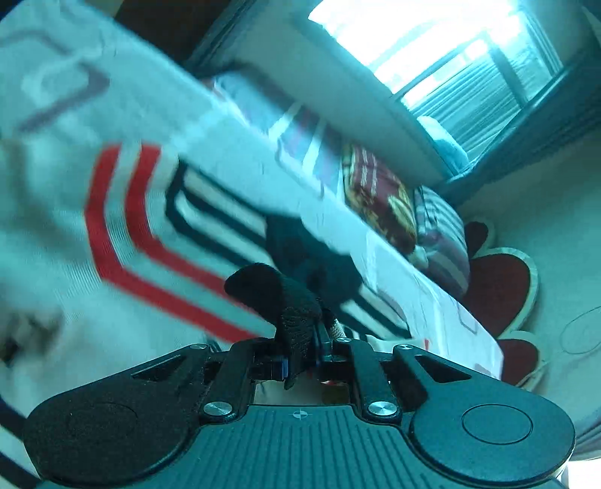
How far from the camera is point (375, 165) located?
4.728 ft

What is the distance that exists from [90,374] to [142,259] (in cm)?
8.5

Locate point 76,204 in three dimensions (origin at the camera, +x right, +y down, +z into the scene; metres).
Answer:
(-0.150, -0.038, 0.139)

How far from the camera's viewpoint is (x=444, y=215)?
1.57 m

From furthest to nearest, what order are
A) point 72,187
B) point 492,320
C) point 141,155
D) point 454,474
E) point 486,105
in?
point 486,105 → point 492,320 → point 141,155 → point 72,187 → point 454,474

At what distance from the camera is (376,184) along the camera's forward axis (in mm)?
1311

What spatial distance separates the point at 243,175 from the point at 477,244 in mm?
2050

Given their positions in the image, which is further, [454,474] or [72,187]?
[72,187]

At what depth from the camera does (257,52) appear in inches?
54.39

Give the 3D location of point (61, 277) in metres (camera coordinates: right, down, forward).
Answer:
(-0.133, 0.009, 0.112)

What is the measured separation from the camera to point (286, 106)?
1.42 metres

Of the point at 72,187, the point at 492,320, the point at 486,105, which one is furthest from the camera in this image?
the point at 486,105

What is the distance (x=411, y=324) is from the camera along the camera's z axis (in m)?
0.40

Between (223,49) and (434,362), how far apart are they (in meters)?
1.83

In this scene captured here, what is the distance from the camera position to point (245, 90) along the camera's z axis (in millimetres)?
1164

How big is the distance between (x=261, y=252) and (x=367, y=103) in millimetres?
1728

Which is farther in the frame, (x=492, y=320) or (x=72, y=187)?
(x=492, y=320)

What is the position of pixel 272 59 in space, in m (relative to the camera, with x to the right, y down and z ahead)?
(-0.183, -1.244, 1.417)

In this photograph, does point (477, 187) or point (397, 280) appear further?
point (477, 187)

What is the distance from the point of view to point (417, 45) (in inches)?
56.74

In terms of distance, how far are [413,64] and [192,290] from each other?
2.15 m

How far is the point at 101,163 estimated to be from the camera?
0.16 meters

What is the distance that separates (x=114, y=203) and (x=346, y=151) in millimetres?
1563
